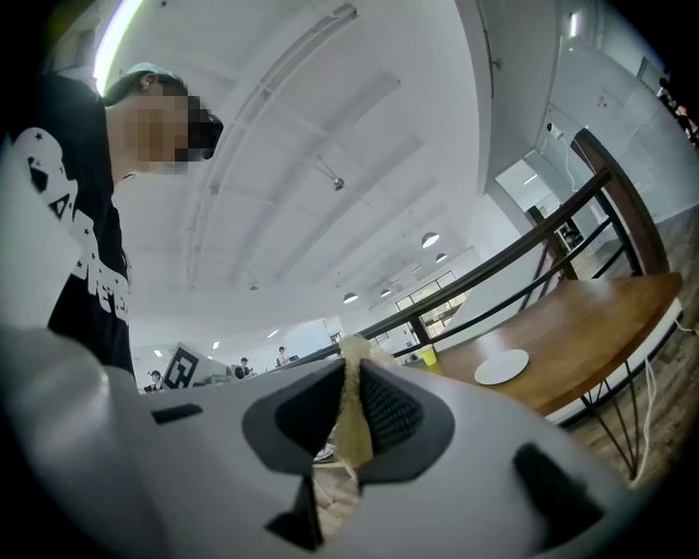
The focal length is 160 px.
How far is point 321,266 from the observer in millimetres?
5316

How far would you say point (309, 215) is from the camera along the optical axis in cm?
348.3

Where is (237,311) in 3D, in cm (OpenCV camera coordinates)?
(-333.0, 95.5, 408.9)

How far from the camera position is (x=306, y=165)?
241.7cm

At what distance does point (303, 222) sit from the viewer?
3.554 meters

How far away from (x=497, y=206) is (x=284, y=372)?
396.5 centimetres

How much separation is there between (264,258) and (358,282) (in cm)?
391.6

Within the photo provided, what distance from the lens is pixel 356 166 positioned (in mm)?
2868

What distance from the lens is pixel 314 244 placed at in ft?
14.215

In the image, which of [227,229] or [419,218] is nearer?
[227,229]

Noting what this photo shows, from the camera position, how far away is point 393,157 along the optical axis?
2959 millimetres

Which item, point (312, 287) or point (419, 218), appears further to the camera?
point (312, 287)

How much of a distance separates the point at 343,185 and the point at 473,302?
96.91 inches

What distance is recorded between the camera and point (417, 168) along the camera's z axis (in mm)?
3363

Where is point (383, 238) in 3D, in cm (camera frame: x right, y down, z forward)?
(99.6, -132.3, 531.5)

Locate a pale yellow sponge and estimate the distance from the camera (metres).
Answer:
(352, 414), 0.091 metres

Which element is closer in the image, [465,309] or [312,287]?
[465,309]

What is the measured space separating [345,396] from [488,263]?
94.8cm
